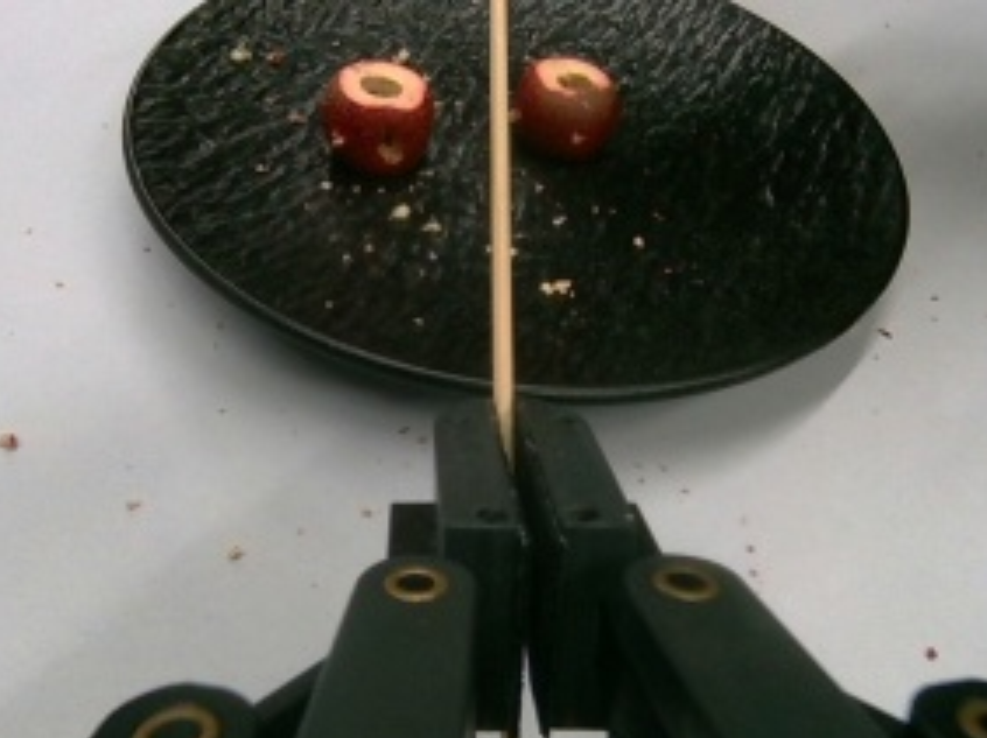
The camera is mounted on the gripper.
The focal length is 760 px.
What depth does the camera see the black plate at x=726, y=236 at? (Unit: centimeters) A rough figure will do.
20 cm
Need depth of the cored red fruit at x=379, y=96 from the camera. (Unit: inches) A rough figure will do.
8 in
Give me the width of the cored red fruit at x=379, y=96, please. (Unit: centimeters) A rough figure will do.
3 cm
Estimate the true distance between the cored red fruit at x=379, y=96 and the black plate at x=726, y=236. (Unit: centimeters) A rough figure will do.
10 cm
